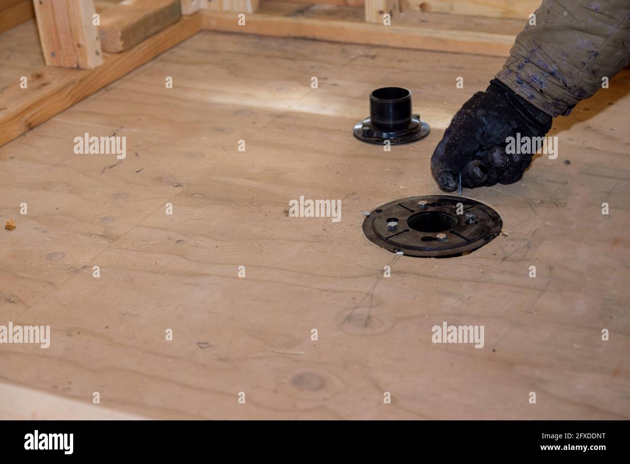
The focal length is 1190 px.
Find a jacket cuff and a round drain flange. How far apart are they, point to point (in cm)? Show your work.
Jacket cuff: at (533, 90), depth: about 156.6 cm
Round drain flange: at (432, 226), depth: about 158.2 cm
Difference in the image plane: about 22.1 cm
Depth difference = 158.2 - 156.6 = 1.6 cm
Straight-line distance = sqrt(difference in the image plane^2 + depth difference^2) = sqrt(22.1^2 + 1.6^2) = 22.2 cm
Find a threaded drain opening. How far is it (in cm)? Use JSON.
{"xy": [432, 221], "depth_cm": 157.8}
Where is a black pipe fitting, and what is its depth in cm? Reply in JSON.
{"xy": [391, 119], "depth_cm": 177.9}
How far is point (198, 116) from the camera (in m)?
1.910
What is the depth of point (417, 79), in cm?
199.8
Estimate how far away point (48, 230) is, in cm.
160.1
